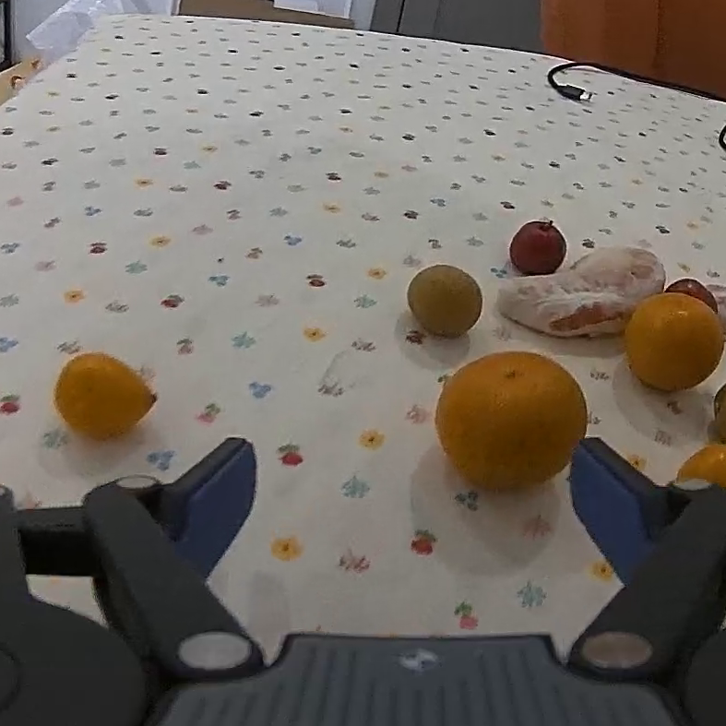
Tell me if the large orange @ (508, 414) would slide into a 10 centimetres opening without touching the sides. Yes or no?
yes

Could you check which is nearer to the camera, the small fruit @ (103, 398) or the small orange @ (672, 335)?
the small fruit

